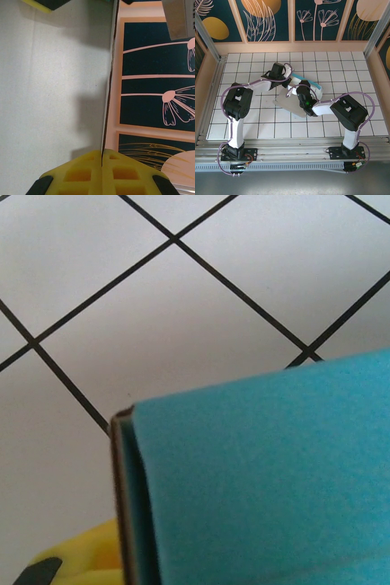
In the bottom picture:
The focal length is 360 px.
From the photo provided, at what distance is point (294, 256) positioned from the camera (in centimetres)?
20.4

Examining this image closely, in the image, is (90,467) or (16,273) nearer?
(90,467)

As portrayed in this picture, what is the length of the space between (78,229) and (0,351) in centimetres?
8.7

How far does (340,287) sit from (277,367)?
6.1 centimetres

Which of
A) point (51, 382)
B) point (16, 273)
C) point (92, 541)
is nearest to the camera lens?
point (92, 541)

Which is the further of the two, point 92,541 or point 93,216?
point 93,216

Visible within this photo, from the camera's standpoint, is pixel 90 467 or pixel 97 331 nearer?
pixel 90 467

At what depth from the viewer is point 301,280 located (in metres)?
0.198

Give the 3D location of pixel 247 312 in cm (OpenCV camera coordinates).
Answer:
(2.8, -4.1, 19.0)

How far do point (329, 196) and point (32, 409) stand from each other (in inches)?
8.35

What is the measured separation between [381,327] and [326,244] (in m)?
0.058

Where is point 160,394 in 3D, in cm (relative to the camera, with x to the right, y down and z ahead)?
(-1.7, 0.2, 17.3)

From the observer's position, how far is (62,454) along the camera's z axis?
0.160 m

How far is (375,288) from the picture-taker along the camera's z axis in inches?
7.80

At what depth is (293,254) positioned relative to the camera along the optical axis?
20.5cm

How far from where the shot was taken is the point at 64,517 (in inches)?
5.94

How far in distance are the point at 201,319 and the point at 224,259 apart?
4.2 centimetres

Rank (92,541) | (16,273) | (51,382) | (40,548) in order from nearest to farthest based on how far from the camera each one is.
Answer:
(92,541), (40,548), (51,382), (16,273)

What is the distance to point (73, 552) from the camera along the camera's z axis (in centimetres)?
6.4

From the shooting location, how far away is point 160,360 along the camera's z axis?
17.9 centimetres

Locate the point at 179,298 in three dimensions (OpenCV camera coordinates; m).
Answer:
(-0.009, -0.050, 0.192)

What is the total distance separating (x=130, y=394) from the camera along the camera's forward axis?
0.564 ft

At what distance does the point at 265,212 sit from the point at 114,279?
0.100 metres
